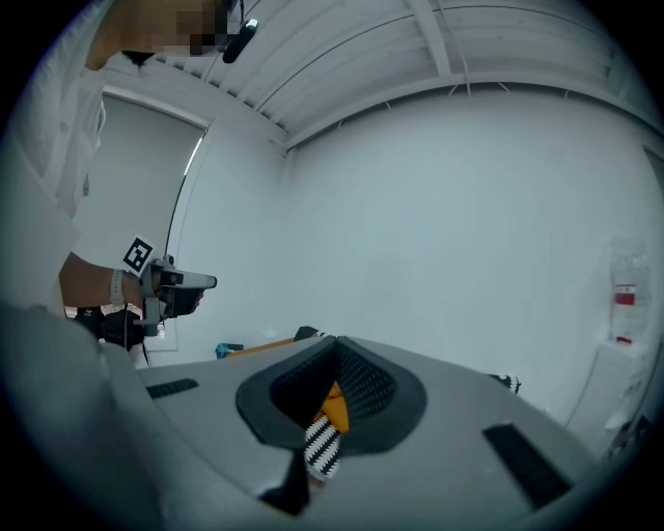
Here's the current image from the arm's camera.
Pixel (283, 327) or pixel (333, 240): which one is nearer the camera?
[A] pixel (333, 240) [B] pixel (283, 327)
Answer: A
What's the depth to pixel (395, 332)?
[A] 1.49 m [B] 0.54 m [C] 0.89 m
Answer: C
How far does pixel (332, 144) lie from the point of view of this shot?
[A] 1.51 m [B] 0.36 m [C] 0.93 m [D] 0.58 m
Answer: A
What's the distance from my viewpoint to pixel (420, 182)?
[A] 0.92 m [B] 2.43 m [C] 1.50 m [D] 0.57 m
Answer: A
which is nearer, pixel (327, 218) or pixel (444, 327)
[A] pixel (327, 218) [B] pixel (444, 327)
Answer: B
Pixel (327, 218) and pixel (333, 240): distance?
[A] 1.29 m [B] 0.41 m [C] 0.23 m [D] 0.73 m
Answer: C
